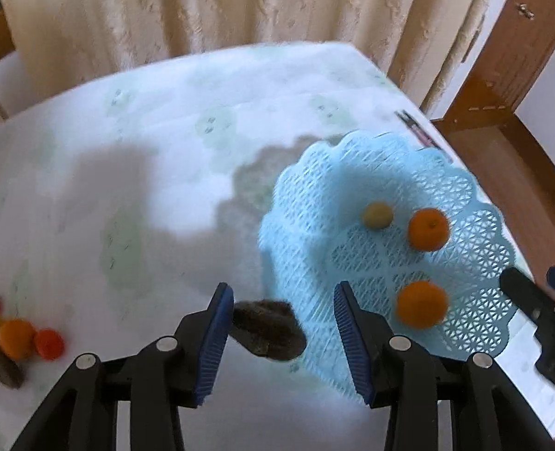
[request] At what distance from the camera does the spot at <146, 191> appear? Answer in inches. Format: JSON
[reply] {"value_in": 9.7}
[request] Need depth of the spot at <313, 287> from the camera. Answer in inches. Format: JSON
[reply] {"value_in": 8.2}
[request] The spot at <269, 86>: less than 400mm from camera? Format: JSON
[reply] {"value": true}
